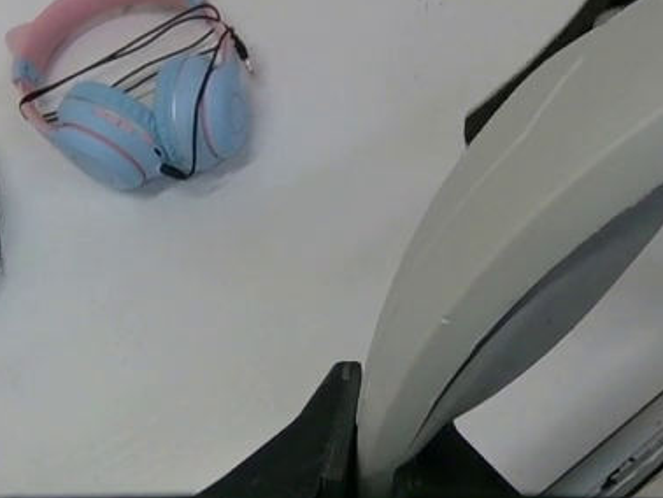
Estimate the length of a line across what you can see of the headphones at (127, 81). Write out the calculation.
Physical span: about 18.2 cm
Edges: (22, 106), (248, 54)
Span in the image = sqrt((248 - 22)^2 + (106 - 54)^2) = 232 px
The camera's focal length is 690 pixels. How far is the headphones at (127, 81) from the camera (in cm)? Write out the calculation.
Distance from the camera = focal length * physical span / span in the image = 690 * 18.2 / 232 = 54.1 cm
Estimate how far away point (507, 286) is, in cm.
7.7
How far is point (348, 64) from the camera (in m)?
0.616
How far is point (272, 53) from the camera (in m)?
0.614
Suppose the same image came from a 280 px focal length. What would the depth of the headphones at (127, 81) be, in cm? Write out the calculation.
Distance from the camera = focal length * physical span / span in the image = 280 * 18.2 / 232 = 22.0 cm
